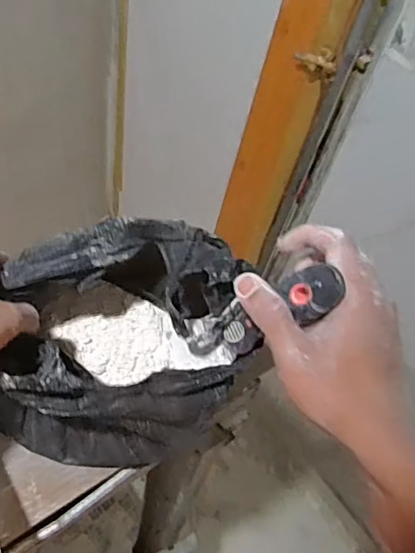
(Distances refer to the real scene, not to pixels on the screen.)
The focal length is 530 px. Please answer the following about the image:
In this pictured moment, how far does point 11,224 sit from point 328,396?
1.393 m

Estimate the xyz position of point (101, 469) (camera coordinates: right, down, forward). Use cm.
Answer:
(-9.3, 16.9, 43.8)

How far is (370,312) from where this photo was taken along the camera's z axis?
34.7cm

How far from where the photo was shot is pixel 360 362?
33.8 cm

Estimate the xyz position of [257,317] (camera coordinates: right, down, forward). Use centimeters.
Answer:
(2.9, 2.8, 35.2)

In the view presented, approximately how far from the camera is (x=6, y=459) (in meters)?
0.420

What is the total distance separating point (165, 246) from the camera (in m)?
0.400

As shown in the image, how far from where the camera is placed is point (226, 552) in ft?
4.678

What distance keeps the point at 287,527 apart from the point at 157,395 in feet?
4.243

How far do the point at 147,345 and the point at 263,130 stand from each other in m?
0.733

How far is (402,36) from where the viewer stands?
86.7 cm

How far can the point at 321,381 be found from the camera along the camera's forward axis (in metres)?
0.334

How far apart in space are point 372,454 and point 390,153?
0.718m

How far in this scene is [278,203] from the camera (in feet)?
3.784

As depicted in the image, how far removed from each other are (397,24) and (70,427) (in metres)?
0.759

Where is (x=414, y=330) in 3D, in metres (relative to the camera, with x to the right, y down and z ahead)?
(0.371, 0.109, 1.067)

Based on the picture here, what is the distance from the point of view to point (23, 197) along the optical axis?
153.5 cm
